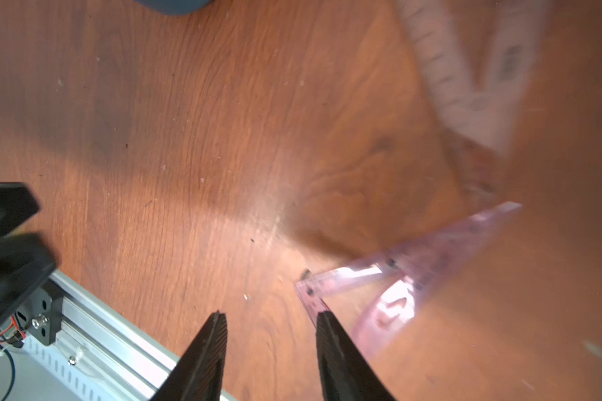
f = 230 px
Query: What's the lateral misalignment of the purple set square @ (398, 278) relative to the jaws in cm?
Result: Right: 6.7 centimeters
